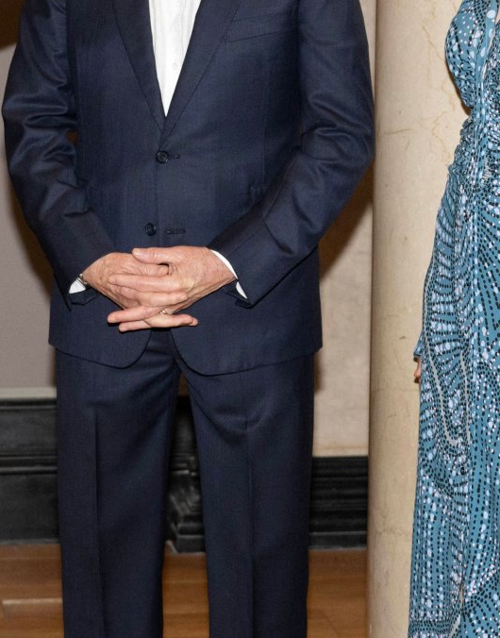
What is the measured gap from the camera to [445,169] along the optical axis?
2.92 metres

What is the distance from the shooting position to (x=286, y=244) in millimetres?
2677

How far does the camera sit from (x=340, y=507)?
504cm

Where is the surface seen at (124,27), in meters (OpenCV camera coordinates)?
(-0.21, -0.48, 2.73)

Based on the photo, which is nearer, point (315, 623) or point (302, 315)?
point (302, 315)

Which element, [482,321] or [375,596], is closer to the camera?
[482,321]

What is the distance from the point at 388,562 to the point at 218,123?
93 cm

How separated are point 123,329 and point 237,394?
22cm

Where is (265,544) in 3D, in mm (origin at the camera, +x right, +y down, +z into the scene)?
(26, 380, 2806)

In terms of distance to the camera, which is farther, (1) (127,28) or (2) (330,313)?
(2) (330,313)

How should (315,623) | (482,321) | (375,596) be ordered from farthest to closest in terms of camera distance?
(315,623), (375,596), (482,321)

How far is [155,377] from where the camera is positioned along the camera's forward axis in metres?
2.78

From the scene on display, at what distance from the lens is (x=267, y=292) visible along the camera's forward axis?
2.72m

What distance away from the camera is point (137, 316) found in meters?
2.68

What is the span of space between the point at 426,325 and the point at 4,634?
1.97 metres

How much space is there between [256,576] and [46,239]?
2.20 feet

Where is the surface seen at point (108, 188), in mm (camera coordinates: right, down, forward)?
(-238, -219, 2769)

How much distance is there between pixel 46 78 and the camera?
111 inches

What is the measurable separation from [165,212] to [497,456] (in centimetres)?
67

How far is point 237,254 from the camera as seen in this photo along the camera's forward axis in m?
2.67

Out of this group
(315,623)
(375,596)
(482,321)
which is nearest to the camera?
(482,321)

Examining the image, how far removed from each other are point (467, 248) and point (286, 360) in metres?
0.40

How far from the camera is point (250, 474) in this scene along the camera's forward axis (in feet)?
9.12
